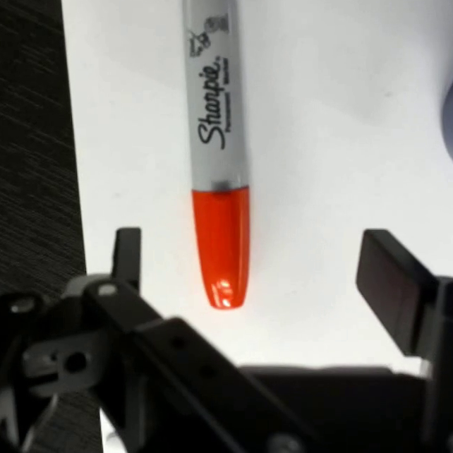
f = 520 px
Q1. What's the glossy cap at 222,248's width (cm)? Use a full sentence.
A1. A gripper closing on the glossy cap at 222,248 needs an opening of about 2.1cm.

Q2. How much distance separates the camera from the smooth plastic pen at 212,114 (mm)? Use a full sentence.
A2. The distance between the lens and the smooth plastic pen at 212,114 is 201mm.

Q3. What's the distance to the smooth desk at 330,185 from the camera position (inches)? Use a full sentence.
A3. The distance from the camera to the smooth desk at 330,185 is 8.2in.

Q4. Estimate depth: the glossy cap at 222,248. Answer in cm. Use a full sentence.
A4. The depth of the glossy cap at 222,248 is 21.2cm.

